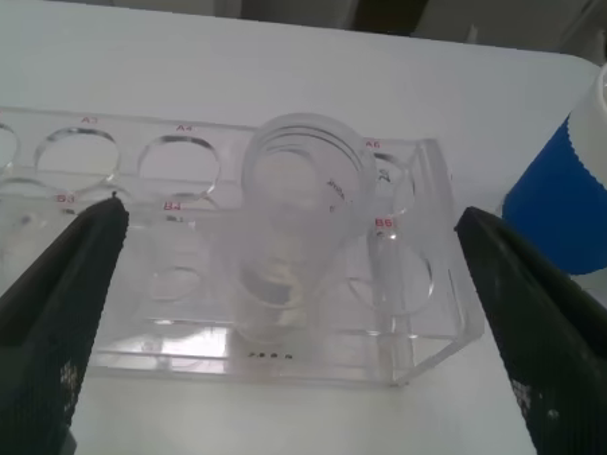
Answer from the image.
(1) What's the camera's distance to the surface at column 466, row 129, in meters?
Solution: Estimated at 0.291 meters.
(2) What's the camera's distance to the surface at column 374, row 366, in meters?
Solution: Estimated at 0.197 meters.
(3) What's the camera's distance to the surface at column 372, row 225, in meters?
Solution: Estimated at 0.160 meters.
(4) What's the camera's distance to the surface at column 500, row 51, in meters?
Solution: Estimated at 0.341 meters.
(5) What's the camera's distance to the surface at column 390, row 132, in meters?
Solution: Estimated at 0.278 meters.
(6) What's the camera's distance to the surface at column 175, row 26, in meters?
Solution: Estimated at 0.293 meters.
